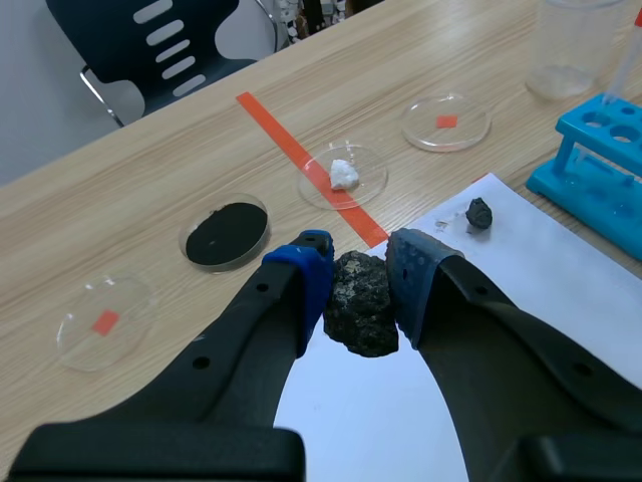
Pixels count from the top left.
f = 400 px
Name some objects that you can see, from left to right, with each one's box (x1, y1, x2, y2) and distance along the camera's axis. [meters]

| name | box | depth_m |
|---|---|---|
| black chair | [46, 0, 255, 127] | 1.072 |
| clear petri dish | [57, 275, 154, 372] | 0.353 |
| petri dish with black powder | [180, 194, 270, 272] | 0.381 |
| white paper sheet | [275, 175, 642, 482] | 0.259 |
| clear petri dish | [297, 143, 388, 210] | 0.406 |
| white rock | [330, 159, 359, 190] | 0.385 |
| clear petri dish | [400, 93, 491, 152] | 0.420 |
| blue test tube rack | [527, 94, 642, 259] | 0.326 |
| clear plastic cup | [527, 0, 626, 99] | 0.370 |

